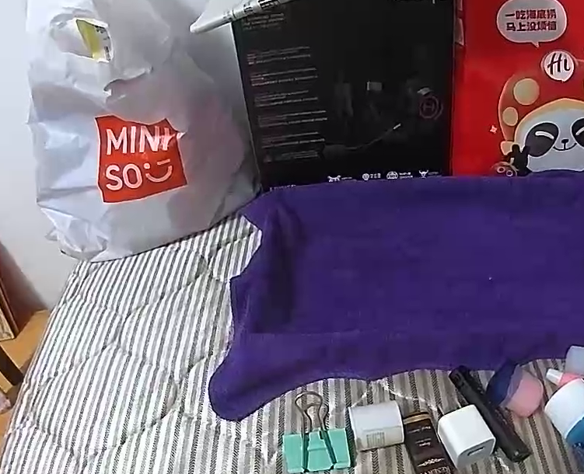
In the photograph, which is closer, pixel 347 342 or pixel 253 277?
pixel 347 342

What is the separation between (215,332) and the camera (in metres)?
0.395

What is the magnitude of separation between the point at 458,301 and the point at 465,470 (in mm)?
149

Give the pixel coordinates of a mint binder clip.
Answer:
(318, 448)

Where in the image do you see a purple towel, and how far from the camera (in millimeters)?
(432,276), 398 millimeters

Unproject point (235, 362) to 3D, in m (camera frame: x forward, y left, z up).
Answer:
(0.323, 0.041, -0.086)

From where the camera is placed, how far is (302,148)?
50.4 centimetres

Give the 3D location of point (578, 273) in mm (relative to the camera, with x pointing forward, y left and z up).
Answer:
(371, -253, -23)

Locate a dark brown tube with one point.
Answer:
(435, 466)

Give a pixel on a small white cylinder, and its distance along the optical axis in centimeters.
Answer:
(376, 425), 26.9 centimeters

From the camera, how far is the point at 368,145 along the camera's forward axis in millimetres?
497

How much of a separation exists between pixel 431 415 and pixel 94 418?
0.862 feet

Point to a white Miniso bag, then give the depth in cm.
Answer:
[122,120], 41.3 cm

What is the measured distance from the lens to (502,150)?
1.518 ft

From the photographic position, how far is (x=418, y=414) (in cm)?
28.7

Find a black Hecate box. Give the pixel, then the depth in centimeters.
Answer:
(347,89), 46.3 centimeters

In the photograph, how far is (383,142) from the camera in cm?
49.4

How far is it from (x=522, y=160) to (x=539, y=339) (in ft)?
0.785

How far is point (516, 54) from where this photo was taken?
41.1 centimetres

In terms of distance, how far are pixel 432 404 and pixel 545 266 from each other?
18.0 cm

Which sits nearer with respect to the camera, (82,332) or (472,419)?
(472,419)

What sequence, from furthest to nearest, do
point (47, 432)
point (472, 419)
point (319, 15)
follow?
point (319, 15) → point (47, 432) → point (472, 419)

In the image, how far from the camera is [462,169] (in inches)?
19.38
